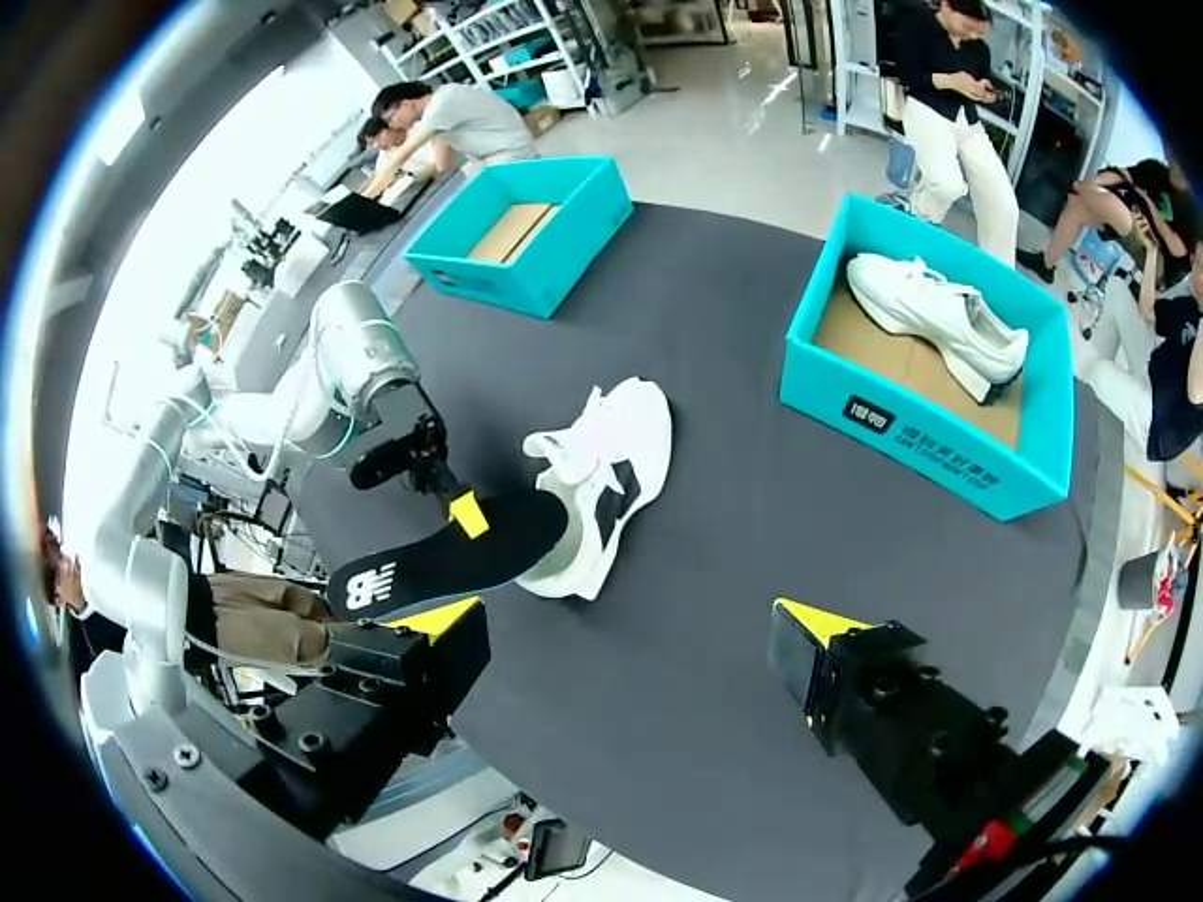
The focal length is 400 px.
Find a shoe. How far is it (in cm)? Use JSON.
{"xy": [621, 442], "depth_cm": 44.5}
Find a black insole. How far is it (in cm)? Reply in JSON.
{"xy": [403, 581], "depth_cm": 30.2}
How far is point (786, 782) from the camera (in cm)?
33.5
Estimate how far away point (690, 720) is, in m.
0.40
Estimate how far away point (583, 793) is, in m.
0.39
